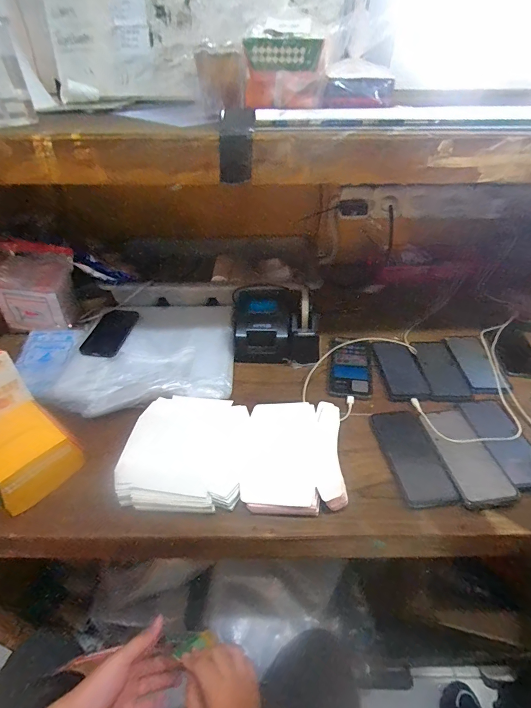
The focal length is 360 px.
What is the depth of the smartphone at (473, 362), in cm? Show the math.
Opposite edges: (460, 337), (492, 394)
Real span across the line of sight ≈ 13.1 cm
Span in pixels = √((492 − 460)² + (394 − 337)²) = 65 px
Depth = focal length × real span / span in pixels = 360 × 13.1 / 65 = 72.6 cm
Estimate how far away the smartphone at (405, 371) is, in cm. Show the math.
Opposite edges: (385, 343), (407, 400)
Real span across the line of sight ≈ 12.3 cm
Span in pixels = √((407 − 385)² + (400 − 343)²) = 61 px
Depth = focal length × real span / span in pixels = 360 × 12.3 / 61 = 72.6 cm
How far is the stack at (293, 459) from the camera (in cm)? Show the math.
Opposite edges: (294, 402), (294, 516)
Real span across the line of sight ≈ 17.3 cm
Span in pixels = 516 − 402 = 114 px
Depth = focal length × real span / span in pixels = 360 × 17.3 / 114 = 54.6 cm
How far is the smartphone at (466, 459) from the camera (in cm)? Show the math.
Opposite edges: (429, 412), (497, 506)
Real span across the line of sight ≈ 18.2 cm
Span in pixels = √((497 − 429)² + (506 − 412)²) = 116 px
Depth = focal length × real span / span in pixels = 360 × 18.2 / 116 = 56.5 cm
